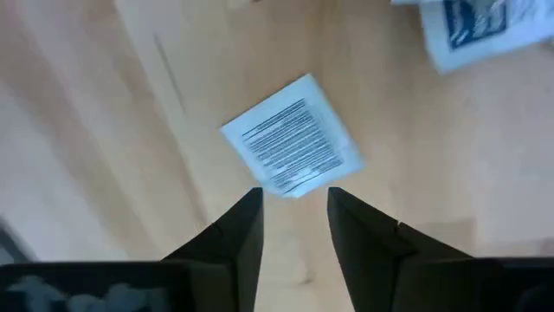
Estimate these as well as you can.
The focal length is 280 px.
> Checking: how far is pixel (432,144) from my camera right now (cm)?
Pixel (432,144) sits about 12.6cm away.
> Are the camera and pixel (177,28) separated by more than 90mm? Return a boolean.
True
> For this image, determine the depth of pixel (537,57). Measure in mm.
It's roughly 106mm from the lens.
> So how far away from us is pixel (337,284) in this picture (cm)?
It's 17.0cm away.
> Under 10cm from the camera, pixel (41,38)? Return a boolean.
False
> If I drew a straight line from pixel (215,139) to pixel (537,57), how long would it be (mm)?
Estimated: 136mm.
